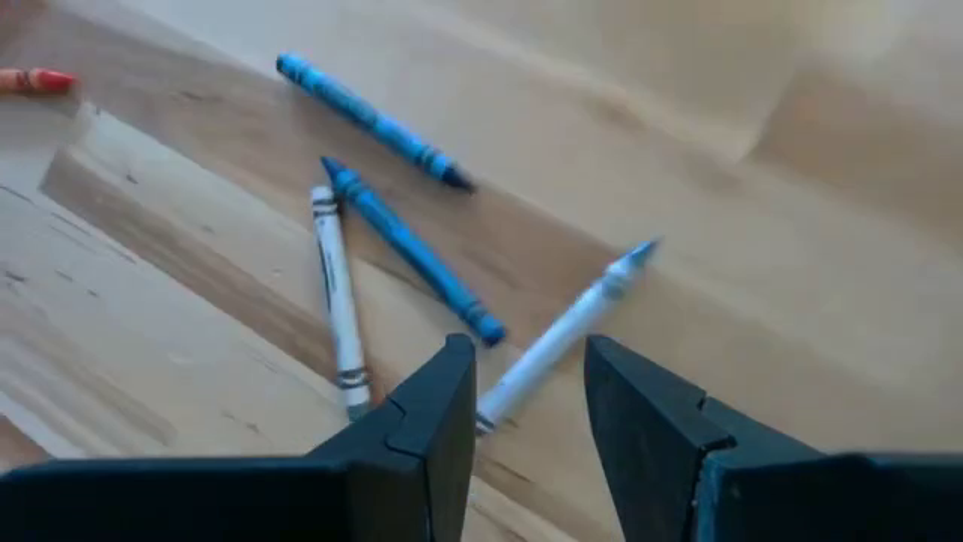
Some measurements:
Is the tool tip closer to the white crayon at column 527, row 374 or the grey-blue crayon at column 295, row 68?
Pretty sure it's the white crayon.
How far does the hand need to go straight ahead to be even with the orange crayon at column 21, row 82? [m]
0.125 meters in the pointing direction.
The blue-tipped crayon at column 349, row 187 closer than 0.17 meters to the fingertips?
yes
In the wrist cam, what up/down offset separates the end effector's pointing axis from the orange crayon at column 21, row 82? [m]
Shift 0.058 meters up to line up.
